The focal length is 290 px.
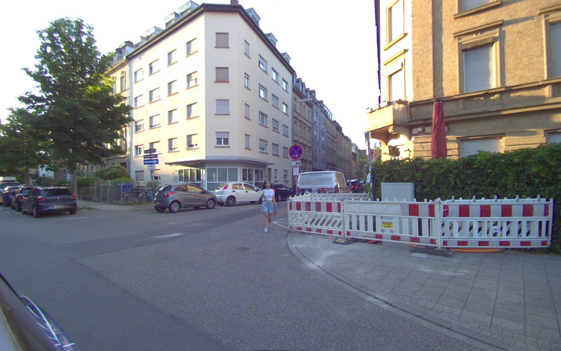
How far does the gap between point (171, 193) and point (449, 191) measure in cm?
1244

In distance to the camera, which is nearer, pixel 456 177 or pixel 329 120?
pixel 456 177

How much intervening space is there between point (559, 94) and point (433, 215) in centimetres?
942

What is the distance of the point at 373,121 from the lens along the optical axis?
612 inches

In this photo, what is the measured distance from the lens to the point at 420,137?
13890mm

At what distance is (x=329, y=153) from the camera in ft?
220

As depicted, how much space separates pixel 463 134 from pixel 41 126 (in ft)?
67.4

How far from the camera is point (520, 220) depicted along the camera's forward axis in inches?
227

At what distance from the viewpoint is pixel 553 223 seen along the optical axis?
5.75 m

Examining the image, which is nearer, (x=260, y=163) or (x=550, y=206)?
(x=550, y=206)

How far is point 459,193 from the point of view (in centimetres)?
689

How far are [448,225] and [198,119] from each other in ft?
75.6

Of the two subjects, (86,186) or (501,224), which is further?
(86,186)

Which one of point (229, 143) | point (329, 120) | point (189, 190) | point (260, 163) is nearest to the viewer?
point (189, 190)

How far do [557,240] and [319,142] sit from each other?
53.4 meters

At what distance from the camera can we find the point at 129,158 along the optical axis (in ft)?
115

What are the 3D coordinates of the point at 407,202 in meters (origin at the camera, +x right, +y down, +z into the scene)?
(3.27, 0.68, 7.27)

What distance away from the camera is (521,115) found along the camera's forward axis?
37.8 ft

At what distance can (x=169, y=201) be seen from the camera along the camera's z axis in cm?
1476

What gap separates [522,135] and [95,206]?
942 inches

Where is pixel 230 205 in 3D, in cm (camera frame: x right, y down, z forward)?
(-289, 188, 1852)

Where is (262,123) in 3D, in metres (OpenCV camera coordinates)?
(-1.42, -5.27, 31.02)

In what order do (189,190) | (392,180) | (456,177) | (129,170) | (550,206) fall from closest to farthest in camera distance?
(550,206) → (456,177) → (392,180) → (189,190) → (129,170)
